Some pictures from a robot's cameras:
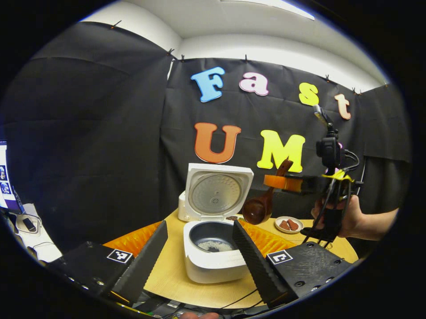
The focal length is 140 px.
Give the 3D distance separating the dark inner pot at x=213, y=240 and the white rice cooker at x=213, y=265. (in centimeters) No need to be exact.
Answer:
27cm or so.
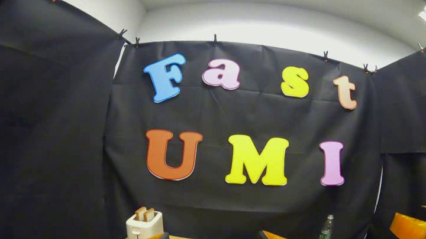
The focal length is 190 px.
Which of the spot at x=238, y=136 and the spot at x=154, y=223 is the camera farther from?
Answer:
I think the spot at x=238, y=136.
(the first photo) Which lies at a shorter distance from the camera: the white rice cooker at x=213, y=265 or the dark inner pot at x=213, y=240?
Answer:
The white rice cooker, I think.
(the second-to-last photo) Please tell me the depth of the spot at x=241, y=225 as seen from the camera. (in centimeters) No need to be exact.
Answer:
The camera is 13cm from the spot at x=241, y=225.
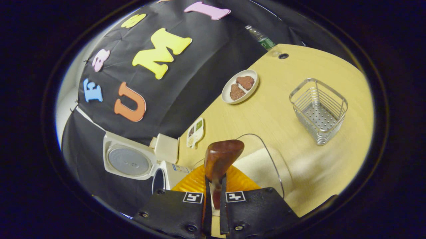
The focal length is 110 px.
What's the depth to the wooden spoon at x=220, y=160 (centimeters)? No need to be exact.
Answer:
8cm or so.
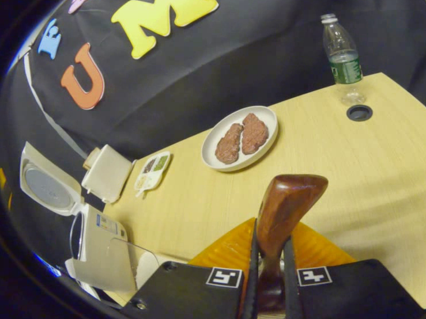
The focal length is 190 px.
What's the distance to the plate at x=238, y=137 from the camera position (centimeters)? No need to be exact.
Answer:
44cm.
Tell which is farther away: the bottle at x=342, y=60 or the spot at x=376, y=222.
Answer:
the bottle at x=342, y=60
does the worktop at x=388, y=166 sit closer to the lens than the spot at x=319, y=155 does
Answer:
yes
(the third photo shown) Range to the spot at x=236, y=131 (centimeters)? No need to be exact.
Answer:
I'd say 37cm.
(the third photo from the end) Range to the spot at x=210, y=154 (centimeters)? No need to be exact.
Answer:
Roughly 99cm.
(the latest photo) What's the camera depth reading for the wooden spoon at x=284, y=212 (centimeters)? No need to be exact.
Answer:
Somewhere near 8cm.
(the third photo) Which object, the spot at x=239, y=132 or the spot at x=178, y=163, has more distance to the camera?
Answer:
The spot at x=178, y=163 sits farther back.
